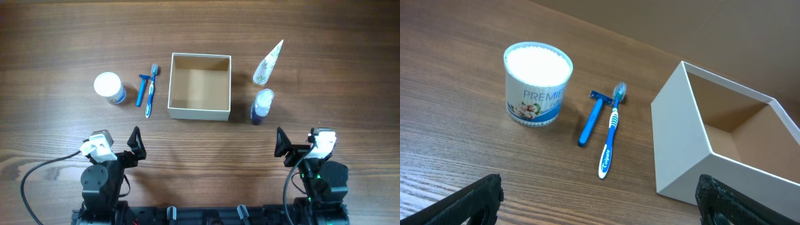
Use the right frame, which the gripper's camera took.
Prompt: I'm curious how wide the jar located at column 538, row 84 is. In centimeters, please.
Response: 7.0cm

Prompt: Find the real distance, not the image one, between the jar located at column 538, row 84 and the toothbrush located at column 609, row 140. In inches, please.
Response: 5.0in

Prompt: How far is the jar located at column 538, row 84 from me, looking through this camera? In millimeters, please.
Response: 222mm

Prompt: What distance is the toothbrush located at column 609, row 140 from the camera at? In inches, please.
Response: 11.3in

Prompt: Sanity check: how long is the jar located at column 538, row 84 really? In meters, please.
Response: 0.109m

